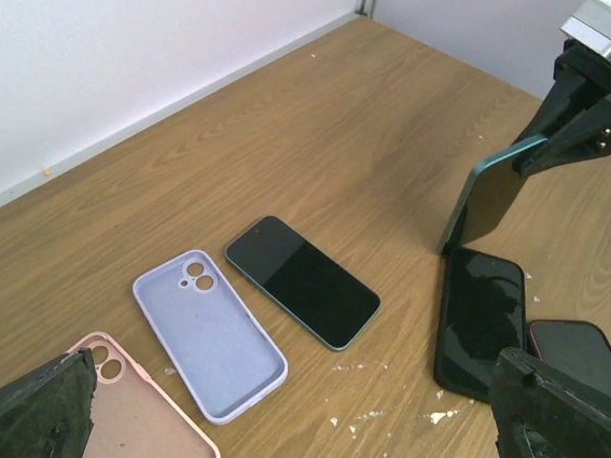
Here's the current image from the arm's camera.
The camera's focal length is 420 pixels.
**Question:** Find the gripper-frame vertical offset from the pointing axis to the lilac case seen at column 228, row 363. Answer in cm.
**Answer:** down: 18.0 cm

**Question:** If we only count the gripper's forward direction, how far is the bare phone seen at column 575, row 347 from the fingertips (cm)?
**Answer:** 21.9 cm

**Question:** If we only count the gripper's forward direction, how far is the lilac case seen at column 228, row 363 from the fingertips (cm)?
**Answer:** 19.3 cm

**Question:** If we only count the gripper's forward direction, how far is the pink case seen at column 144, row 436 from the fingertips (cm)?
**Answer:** 14.1 cm

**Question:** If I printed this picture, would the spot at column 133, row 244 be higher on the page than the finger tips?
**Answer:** yes

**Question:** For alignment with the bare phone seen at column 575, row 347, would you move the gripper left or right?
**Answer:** right

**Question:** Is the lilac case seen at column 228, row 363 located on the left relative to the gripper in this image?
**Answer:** yes

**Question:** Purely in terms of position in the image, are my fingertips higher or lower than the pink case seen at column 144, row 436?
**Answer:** higher

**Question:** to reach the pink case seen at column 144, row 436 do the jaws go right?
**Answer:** no

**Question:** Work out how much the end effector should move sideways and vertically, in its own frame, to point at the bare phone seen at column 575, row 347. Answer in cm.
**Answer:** right: 25.8 cm, down: 18.8 cm

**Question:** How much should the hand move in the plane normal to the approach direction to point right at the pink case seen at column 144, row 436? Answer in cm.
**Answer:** left: 10.5 cm, down: 20.2 cm

